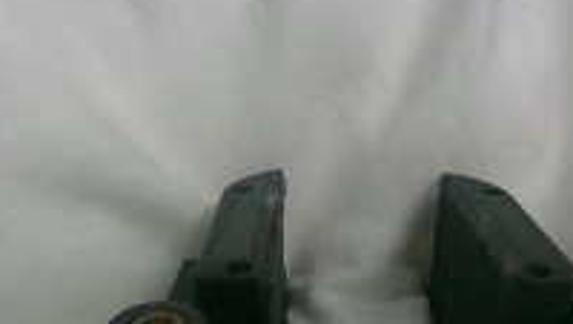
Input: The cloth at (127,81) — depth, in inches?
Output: Close to 5.0 inches.
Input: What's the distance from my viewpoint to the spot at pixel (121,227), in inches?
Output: I'd say 4.7 inches.
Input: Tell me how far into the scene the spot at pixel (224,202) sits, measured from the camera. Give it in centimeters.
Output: Its depth is about 9.9 centimeters.
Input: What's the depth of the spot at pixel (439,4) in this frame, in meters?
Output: I'd say 0.136 meters.
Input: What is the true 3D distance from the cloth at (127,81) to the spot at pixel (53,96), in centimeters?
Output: Roughly 1.5 centimeters in a straight line.
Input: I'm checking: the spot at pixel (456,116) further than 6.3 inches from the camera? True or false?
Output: False
